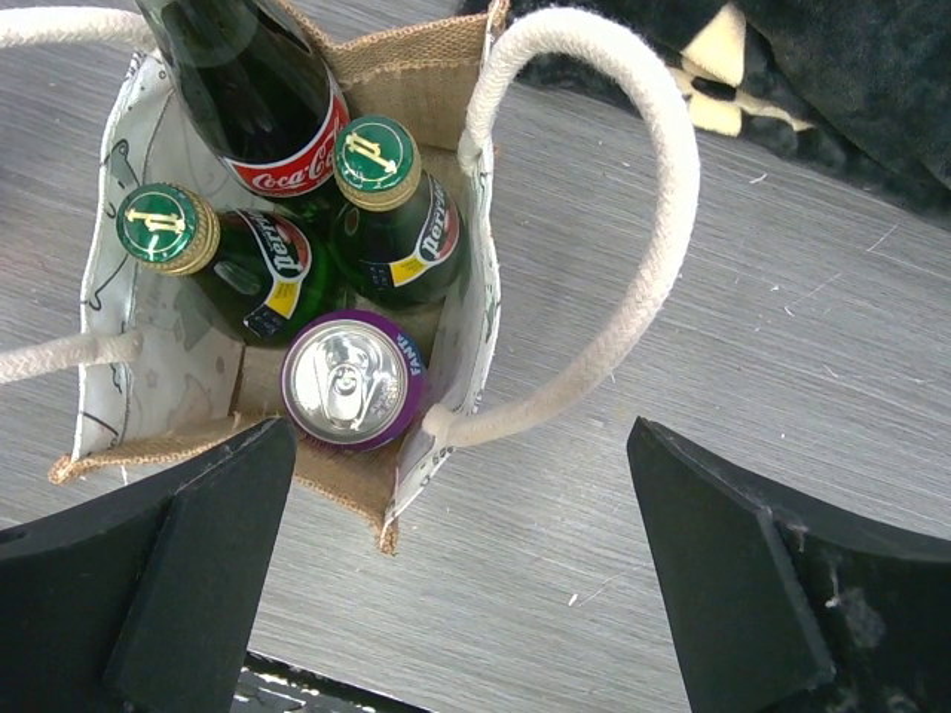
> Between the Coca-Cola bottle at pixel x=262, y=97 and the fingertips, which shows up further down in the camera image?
the fingertips
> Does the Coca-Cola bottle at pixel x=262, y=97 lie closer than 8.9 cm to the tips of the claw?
no
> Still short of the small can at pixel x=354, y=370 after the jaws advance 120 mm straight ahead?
no
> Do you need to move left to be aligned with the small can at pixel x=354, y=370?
yes
